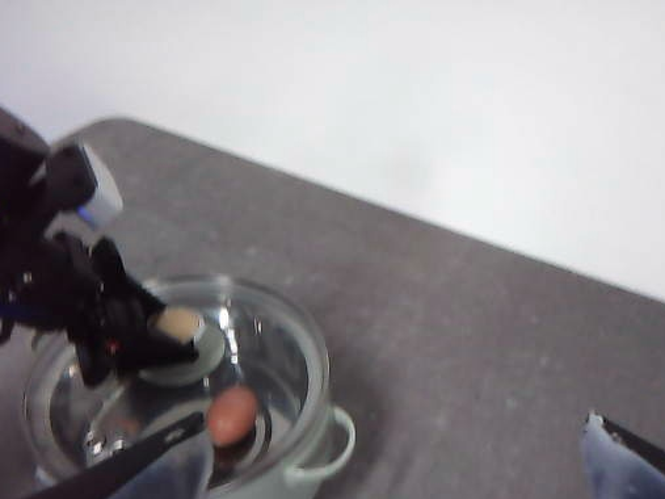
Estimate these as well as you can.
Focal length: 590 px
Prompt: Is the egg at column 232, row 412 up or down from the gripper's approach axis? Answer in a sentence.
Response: To aim directly at the egg at column 232, row 412, the end effector must shift, in its own frame, down.

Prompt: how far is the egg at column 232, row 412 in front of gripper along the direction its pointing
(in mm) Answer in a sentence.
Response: Moving straight along its axis, the tool tip reaches the level of the egg at column 232, row 412 after 325 mm.

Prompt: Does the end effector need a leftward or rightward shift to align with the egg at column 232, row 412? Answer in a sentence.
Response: The side of the gripper that the egg at column 232, row 412 is on is the left.

